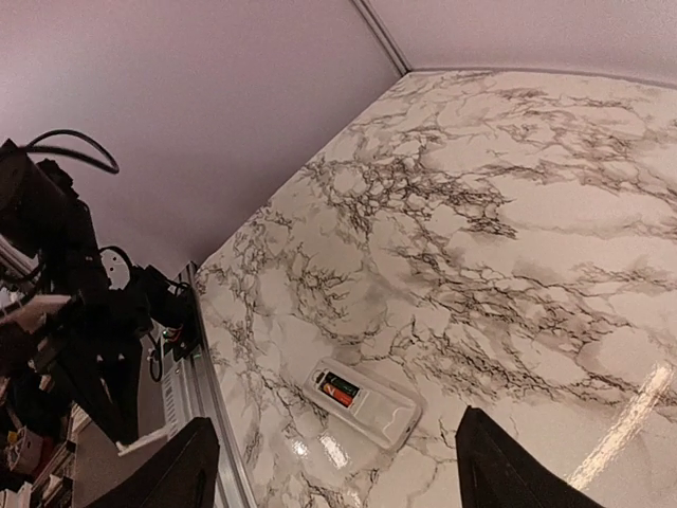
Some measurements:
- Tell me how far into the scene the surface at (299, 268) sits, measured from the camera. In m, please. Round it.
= 0.54
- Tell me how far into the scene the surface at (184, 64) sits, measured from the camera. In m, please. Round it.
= 0.66
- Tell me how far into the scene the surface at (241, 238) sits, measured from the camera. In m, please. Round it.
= 0.74
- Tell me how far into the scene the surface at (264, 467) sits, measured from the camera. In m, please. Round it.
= 0.34
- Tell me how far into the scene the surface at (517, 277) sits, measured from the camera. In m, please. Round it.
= 0.31
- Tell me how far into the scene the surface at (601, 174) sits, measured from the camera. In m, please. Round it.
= 0.31
